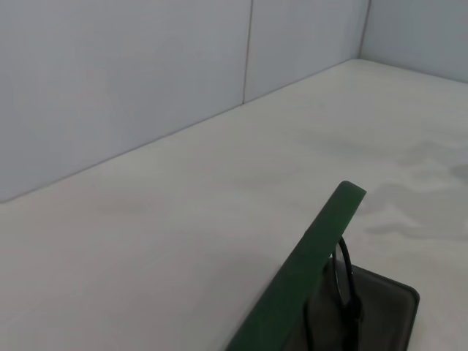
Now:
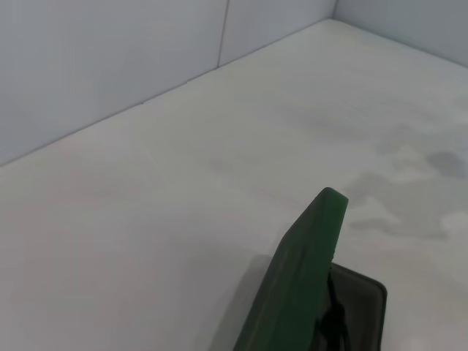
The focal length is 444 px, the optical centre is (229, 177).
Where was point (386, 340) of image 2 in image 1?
[419, 343]
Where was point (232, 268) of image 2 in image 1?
[252, 275]
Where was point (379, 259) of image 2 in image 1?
[410, 266]
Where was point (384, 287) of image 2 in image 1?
[416, 291]
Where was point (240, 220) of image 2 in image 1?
[262, 232]
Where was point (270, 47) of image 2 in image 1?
[296, 84]
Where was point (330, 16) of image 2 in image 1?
[355, 56]
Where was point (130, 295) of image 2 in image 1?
[148, 299]
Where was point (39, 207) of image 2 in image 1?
[66, 223]
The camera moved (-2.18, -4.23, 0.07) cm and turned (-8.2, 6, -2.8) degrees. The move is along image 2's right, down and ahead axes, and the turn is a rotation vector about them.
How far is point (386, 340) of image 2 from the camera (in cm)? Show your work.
In image 1: (419, 343)
Lens distortion: small
With the camera's turn undone = (419, 343) rotated by (8.2, -6, 2.8) degrees = (353, 276)
Parallax in y = 276 − 340 = -64 px
Pixels from centre = 276 − 177 = 99 px
Depth = (focal length × move down − pixels from centre × move ahead) ÷ parallax = (444 × (-4.23) − 99 × 0.07) ÷ (-64) = (-1878.12 − 6.93) ÷ (-64) = -1885.05 ÷ (-64) = 29.5 cm
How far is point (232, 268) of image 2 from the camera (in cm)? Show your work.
In image 1: (252, 275)
Lens distortion: small
With the camera's turn undone = (252, 275) rotated by (8.2, -6, 2.8) degrees = (202, 210)
Parallax in y = 210 − 268 = -58 px
Pixels from centre = 210 − 177 = 33 px
Depth = (focal length × move down − pixels from centre × move ahead) ÷ parallax = (444 × (-4.23) − 33 × 0.07) ÷ (-58) = (-1878.12 − 2.31) ÷ (-58) = -1880.43 ÷ (-58) = 32.4 cm
